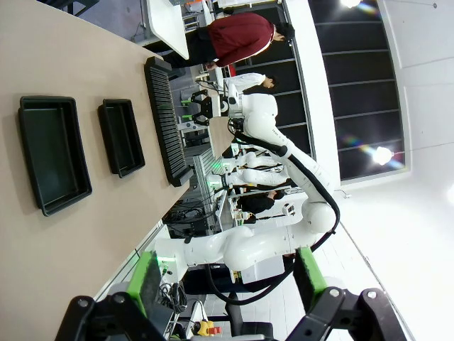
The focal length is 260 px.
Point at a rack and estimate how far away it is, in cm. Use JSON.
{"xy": [167, 121], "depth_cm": 94.4}
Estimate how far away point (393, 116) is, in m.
4.600
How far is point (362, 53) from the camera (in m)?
4.401
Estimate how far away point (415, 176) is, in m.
4.356
